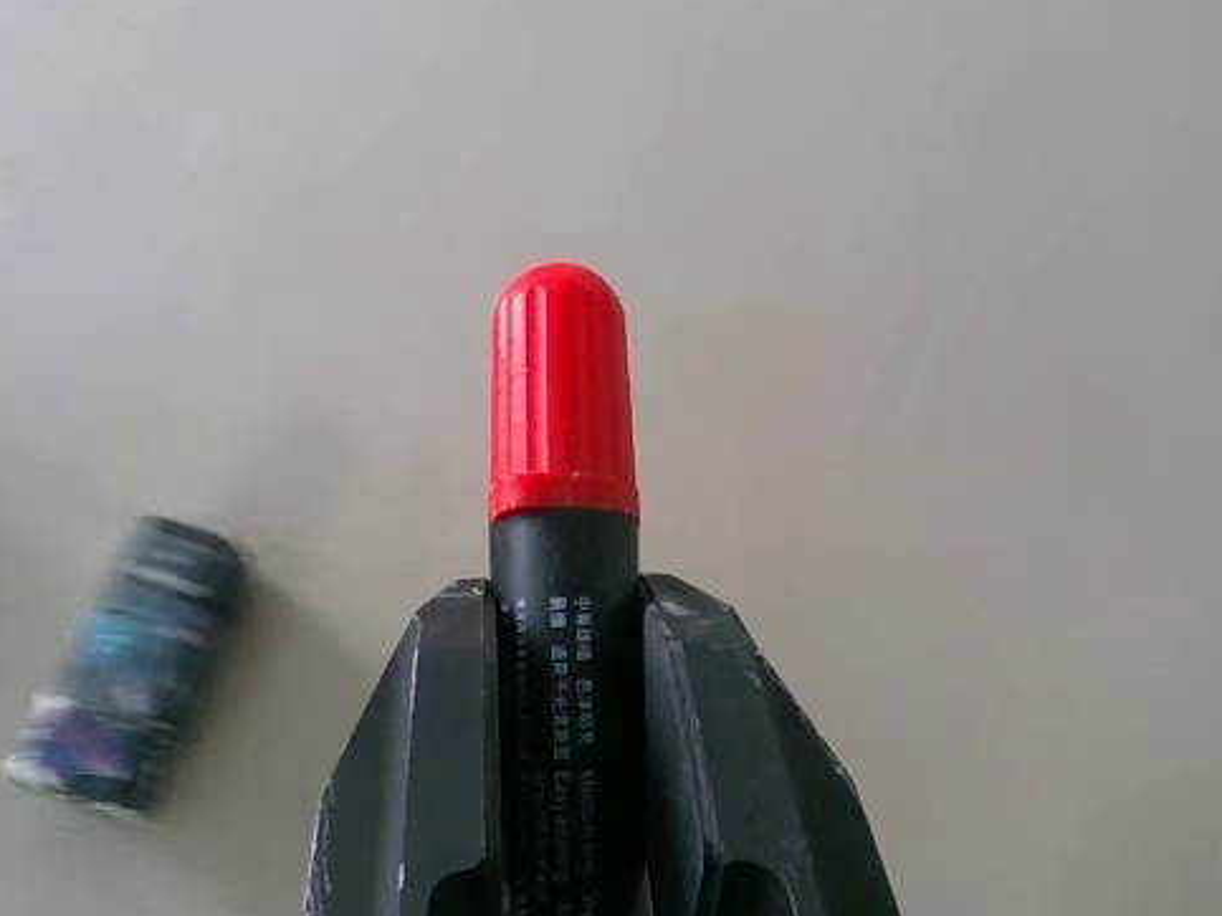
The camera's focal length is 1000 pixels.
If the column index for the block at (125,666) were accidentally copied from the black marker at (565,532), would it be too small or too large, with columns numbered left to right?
Too large.
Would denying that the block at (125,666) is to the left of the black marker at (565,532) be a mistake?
Yes.
